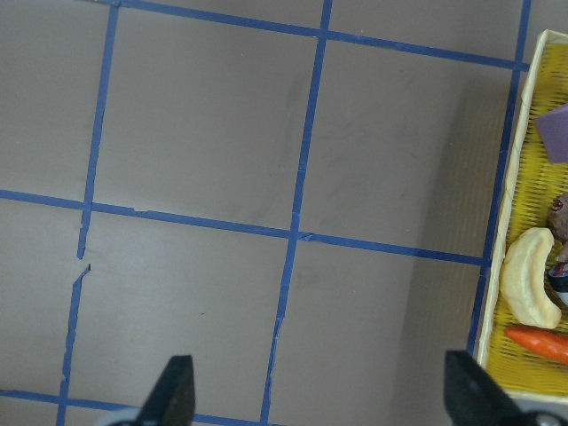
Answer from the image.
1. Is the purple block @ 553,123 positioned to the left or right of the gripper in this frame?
right
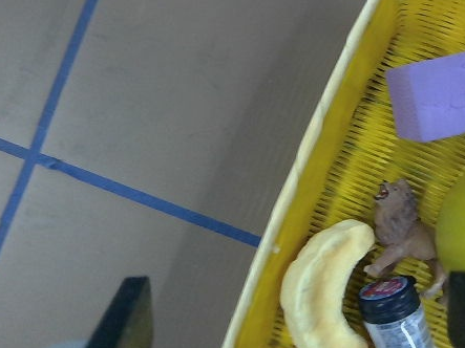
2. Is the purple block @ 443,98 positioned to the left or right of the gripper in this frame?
right
